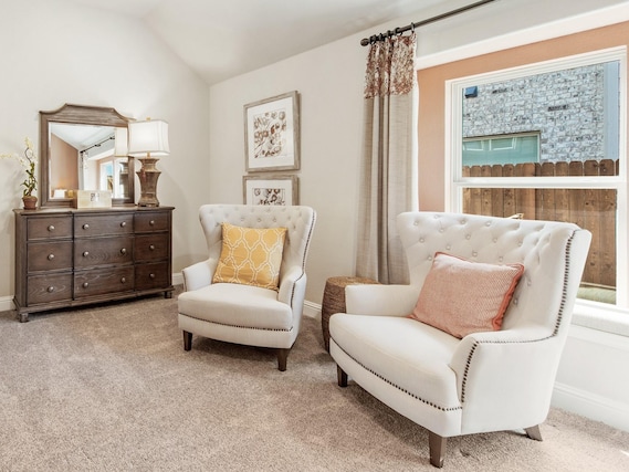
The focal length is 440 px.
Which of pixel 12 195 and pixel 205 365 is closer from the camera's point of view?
pixel 205 365

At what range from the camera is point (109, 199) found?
4191 mm

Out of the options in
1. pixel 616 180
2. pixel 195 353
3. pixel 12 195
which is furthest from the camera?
pixel 12 195

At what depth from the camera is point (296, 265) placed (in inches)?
121

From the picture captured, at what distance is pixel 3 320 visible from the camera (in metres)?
3.59

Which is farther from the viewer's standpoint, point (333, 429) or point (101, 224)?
point (101, 224)

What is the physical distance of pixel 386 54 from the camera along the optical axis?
2964 mm

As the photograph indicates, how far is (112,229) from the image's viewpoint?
392 cm

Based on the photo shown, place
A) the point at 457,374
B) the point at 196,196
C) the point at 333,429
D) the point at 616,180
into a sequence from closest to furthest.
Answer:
1. the point at 457,374
2. the point at 333,429
3. the point at 616,180
4. the point at 196,196

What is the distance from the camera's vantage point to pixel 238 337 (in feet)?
8.76

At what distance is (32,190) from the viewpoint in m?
3.87

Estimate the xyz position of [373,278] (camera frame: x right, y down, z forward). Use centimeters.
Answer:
(41, 29, 307)

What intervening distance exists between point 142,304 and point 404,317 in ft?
8.82

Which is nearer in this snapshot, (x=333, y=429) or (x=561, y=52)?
(x=333, y=429)

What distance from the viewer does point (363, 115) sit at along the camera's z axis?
3.26m

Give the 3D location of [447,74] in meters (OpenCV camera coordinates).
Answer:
(0.94, -1.15, 3.13)

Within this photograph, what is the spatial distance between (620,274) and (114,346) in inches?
124

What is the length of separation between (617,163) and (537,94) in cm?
63

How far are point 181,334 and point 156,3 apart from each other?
3040 mm

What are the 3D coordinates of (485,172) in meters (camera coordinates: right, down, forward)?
(1.15, -0.42, 2.96)

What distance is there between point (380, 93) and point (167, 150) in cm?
219

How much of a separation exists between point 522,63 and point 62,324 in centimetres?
381

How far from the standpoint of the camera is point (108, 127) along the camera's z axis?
14.1ft
